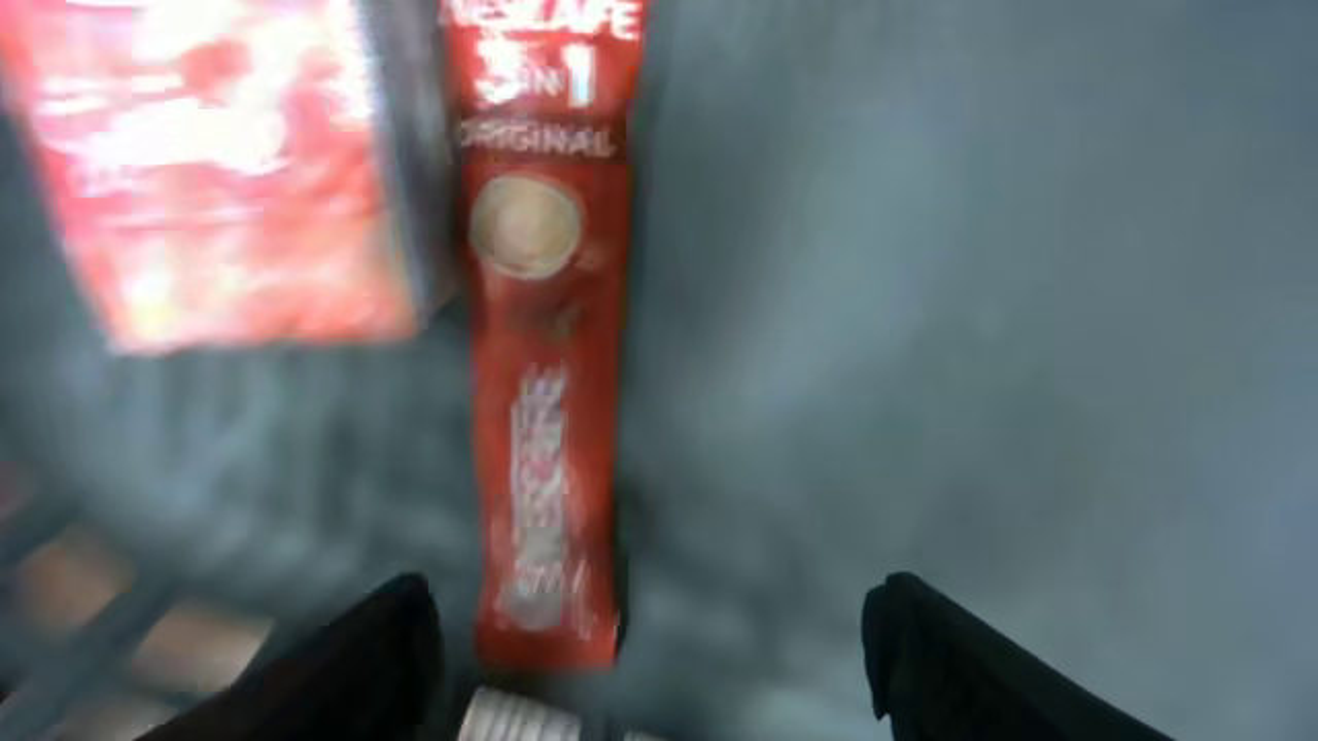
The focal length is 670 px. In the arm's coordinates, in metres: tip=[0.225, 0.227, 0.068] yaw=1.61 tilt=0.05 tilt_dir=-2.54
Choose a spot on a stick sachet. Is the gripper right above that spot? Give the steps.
Stick sachet: pixel (540, 353)
Going straight down, the gripper lands at: (662, 442)
Error right in the image ≈ -0.022 m
Error up in the image ≈ 0.024 m
Image right, in the arm's axes = (cos(yaw), sin(yaw)) = (cos(1.61), sin(1.61)) = (-0.039, 0.999)
Image up, in the arm's axes = (-sin(yaw), cos(yaw)) = (-0.999, -0.039)
Move = error right × image right + error up × image up = -0.022 × (-0.039, 0.999) + 0.024 × (-0.999, -0.039) = (-0.023, -0.023) m
Target = tip + move = (0.225, 0.227) + (-0.023, -0.023) = (0.202, 0.204) m
Distance to move = √((-0.023)² + (-0.023)²) = 0.033 m
Lined up (within 0.02 m)? 0.033 ≥ 0.02, so no
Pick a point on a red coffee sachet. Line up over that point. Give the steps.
Red coffee sachet: pixel (540, 412)
Going straight down, the gripper lands at: (662, 442)
Error right in the image ≈ -0.024 m
Error up in the image ≈ 0.011 m
Image right, in the arm's axes = (cos(yaw), sin(yaw)) = (cos(1.61), sin(1.61)) = (-0.039, 0.999)
Image up, in the arm's axes = (-sin(yaw), cos(yaw)) = (-0.999, -0.039)
Move = error right × image right + error up × image up = -0.024 × (-0.039, 0.999) + 0.011 × (-0.999, -0.039) = (-0.010, -0.024) m
Target = tip + move = (0.225, 0.227) + (-0.010, -0.024) = (0.215, 0.203) m
Distance to move = √((-0.010)² + (-0.024)²) = 0.026 m
Lined up before moving (within 0.02 m)? 0.026 ≥ 0.02, so no
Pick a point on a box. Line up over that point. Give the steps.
Box: pixel (227, 167)
Going straight down, the gripper lands at: (662, 442)
Error right in the image ≈ -0.062 m
Error up in the image ≈ 0.057 m
Image right, in the arm's axes = (cos(yaw), sin(yaw)) = (cos(1.61), sin(1.61)) = (-0.039, 0.999)
Image up, in the arm's axes = (-sin(yaw), cos(yaw)) = (-0.999, -0.039)
Move = error right × image right + error up × image up = -0.062 × (-0.039, 0.999) + 0.057 × (-0.999, -0.039) = (-0.055, -0.064) m
Target = tip + move = (0.225, 0.227) + (-0.055, -0.064) = (0.170, 0.163) m
Distance to move = √((-0.055)² + (-0.064)²) = 0.084 m
Lined up before moving (within 0.02 m)? 0.084 ≥ 0.02, so no
